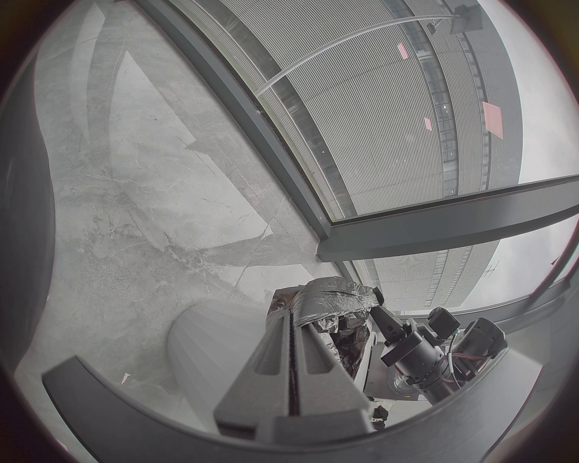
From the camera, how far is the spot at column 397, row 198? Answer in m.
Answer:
0.436
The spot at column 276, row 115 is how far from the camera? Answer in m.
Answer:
0.353
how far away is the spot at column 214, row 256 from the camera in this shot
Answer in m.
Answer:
0.291
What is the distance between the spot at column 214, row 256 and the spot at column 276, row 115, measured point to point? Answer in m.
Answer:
0.379
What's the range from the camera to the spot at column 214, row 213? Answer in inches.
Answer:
11.8
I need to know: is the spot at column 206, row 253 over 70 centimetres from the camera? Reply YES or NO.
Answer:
NO
